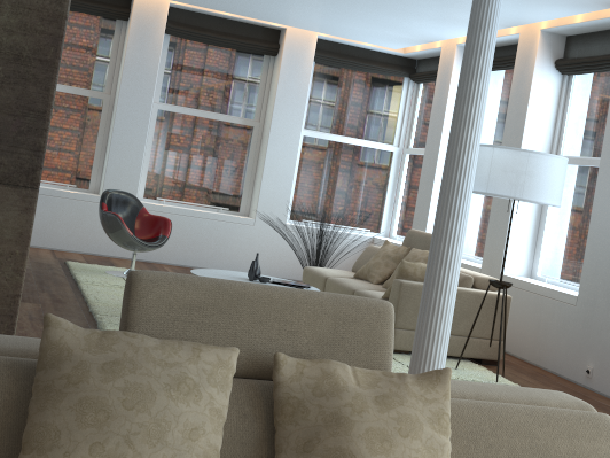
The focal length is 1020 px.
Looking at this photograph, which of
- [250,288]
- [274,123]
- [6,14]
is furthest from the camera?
[274,123]

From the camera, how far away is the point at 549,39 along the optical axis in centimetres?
943

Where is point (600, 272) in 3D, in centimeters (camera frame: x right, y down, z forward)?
(233, 34, 795)

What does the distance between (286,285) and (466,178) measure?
2.99 m

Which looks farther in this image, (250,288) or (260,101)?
(260,101)

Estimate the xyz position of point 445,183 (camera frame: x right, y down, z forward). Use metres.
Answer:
(0.73, -0.24, 5.27)

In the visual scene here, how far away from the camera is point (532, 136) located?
9470 millimetres

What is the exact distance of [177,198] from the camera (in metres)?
12.3

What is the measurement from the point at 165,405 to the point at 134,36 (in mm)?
9620

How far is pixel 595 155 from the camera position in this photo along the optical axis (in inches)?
350

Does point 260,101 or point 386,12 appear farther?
point 260,101

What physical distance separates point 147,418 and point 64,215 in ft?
31.0

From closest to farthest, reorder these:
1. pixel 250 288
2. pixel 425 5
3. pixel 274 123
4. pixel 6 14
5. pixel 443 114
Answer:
pixel 250 288 → pixel 6 14 → pixel 425 5 → pixel 443 114 → pixel 274 123

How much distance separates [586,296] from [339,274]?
8.62 ft

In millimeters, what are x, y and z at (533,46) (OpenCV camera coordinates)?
(2164, -1724, 9463)

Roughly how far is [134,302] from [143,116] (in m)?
9.23

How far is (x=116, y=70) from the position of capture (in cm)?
1195

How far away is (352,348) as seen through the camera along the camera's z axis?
9.63ft

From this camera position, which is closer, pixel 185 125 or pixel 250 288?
pixel 250 288

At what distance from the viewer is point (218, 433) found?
2.61m

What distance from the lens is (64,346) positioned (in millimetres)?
2578

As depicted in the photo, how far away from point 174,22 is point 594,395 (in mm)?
6804

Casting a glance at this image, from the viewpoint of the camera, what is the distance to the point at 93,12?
1171cm
